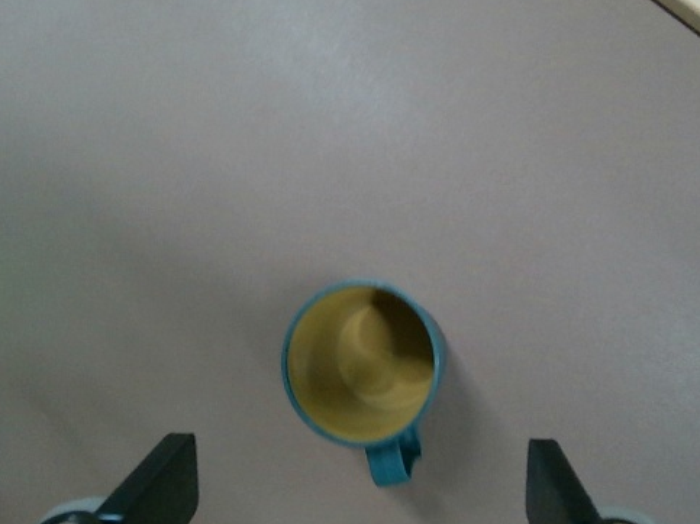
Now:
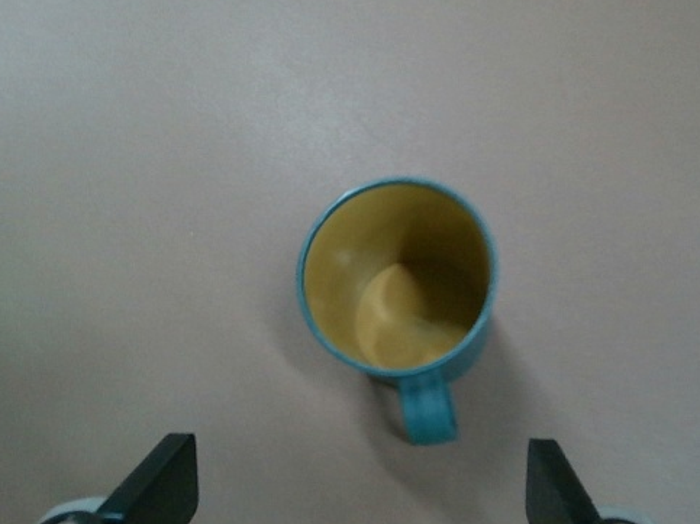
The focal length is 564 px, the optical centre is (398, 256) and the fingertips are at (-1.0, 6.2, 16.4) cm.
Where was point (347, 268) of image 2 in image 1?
[325, 328]
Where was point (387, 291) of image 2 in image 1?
[362, 329]
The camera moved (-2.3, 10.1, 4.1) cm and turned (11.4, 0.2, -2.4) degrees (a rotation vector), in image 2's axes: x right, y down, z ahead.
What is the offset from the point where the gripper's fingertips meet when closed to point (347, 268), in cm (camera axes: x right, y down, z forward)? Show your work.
Match in image 1: (325, 328)
Lens distortion: small
With the camera's turn undone = (325, 328) rotated by (-11.4, -0.2, 2.4) degrees = (314, 443)
Disparity in y = 443 - 268 = 175 px
Pixels from centre = 443 - 256 = 187 px
Depth = (focal length × move down - pixels from centre × move ahead) / disparity = (564 × 10.1 - 187 × 4.1) / 175 = (5696.4 - 766.7) / 175 = 4929.7 / 175 = 28.2 cm
Right of the camera = (x - centre x) × depth / focal length = (347 - 398) × 28.2 / 564 = -2.6 cm
Down from the camera = (y - centre y) × depth / focal length = (268 - 256) × 28.2 / 564 = 0.6 cm
Offset = (right, down, depth) - fingertips = (-2.6, 0.6, 28.2) - (-1.0, 6.2, 16.4) = (-1.6, -5.6, 11.8) cm
Would closing now pinch that exact spot? no
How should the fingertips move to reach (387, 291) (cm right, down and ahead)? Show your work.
Match in image 1: (362, 329)
Lens distortion: small
With the camera's turn undone = (362, 329) rotated by (-11.4, -0.2, 2.4) degrees = (353, 446)
Disparity in y = 446 - 291 = 155 px
Pixels from centre = 446 - 256 = 190 px
Depth = (focal length × move down - pixels from centre × move ahead) / disparity = (564 × 10.1 - 190 × 4.1) / 155 = (5696.4 - 779) / 155 = 4917.4 / 155 = 31.7 cm
Right of the camera = (x - centre x) × depth / focal length = (387 - 398) × 31.7 / 564 = -0.6 cm
Down from the camera = (y - centre y) × depth / focal length = (291 - 256) × 31.7 / 564 = 2.0 cm
Offset = (right, down, depth) - fingertips = (-0.6, 2.0, 31.7) - (-1.0, 6.2, 16.4) = (0.4, -4.2, 15.3) cm
Would closing now pinch that exact spot? no
